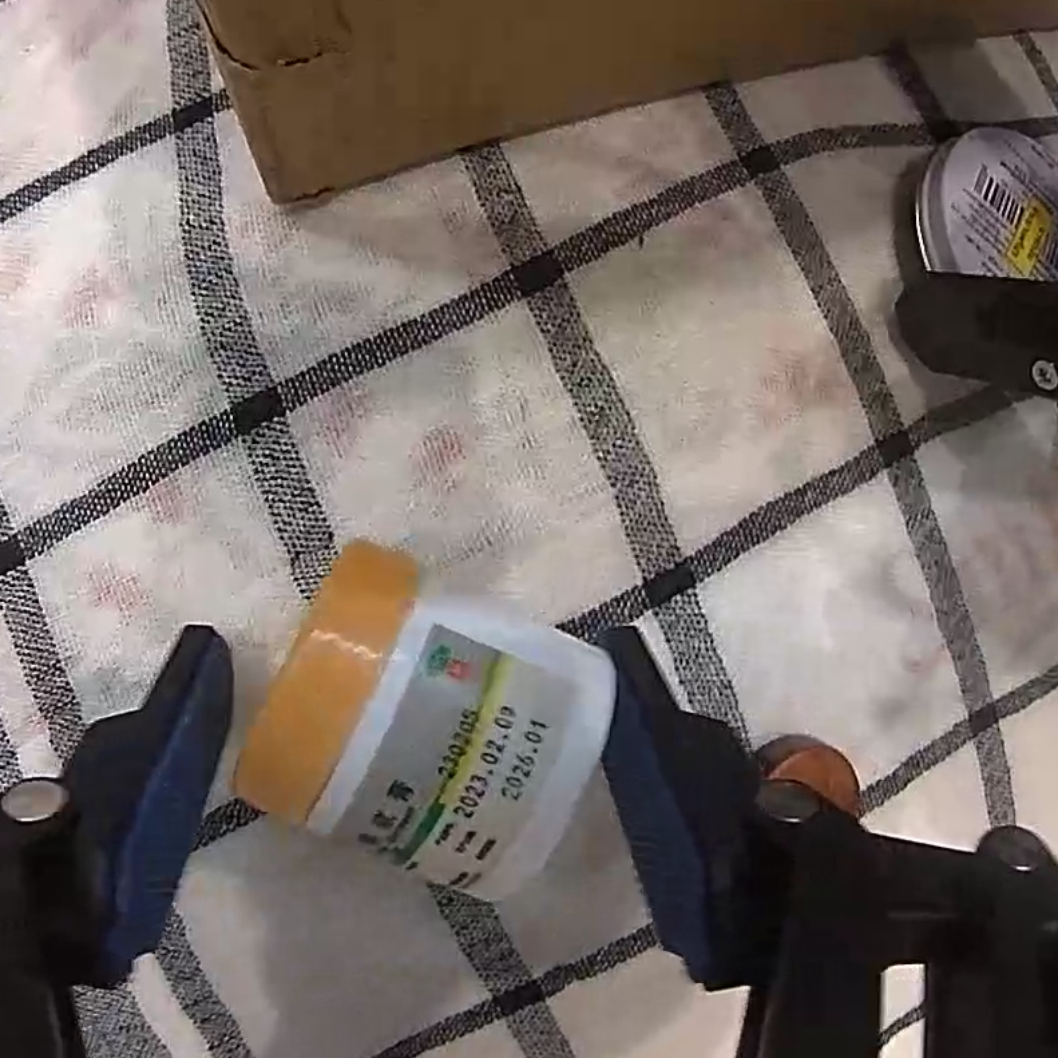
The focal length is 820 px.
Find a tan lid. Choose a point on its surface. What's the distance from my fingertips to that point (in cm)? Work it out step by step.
Where the fingertips would meet: at (406, 652), depth ≈ 13.1 cm
Tan lid: at (324, 684), depth ≈ 9.1 cm
Ahead = object depth - fingertip depth = 9.1 - 13.1 = -4.0 cm
Right of the fingertips ≈ -0.9 cm
Down from the fingertips ≈ -0.7 cm
Straight-line distance = sqrt(ahead^2 + right^2 + down^2) = sqrt((-4.0)^2 + (-0.9)^2 + (-0.7)^2) = 4.2 cm
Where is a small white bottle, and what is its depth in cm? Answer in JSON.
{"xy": [435, 732], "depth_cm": 9.0}
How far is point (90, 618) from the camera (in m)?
0.128
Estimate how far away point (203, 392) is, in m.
0.134
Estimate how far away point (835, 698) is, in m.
0.127
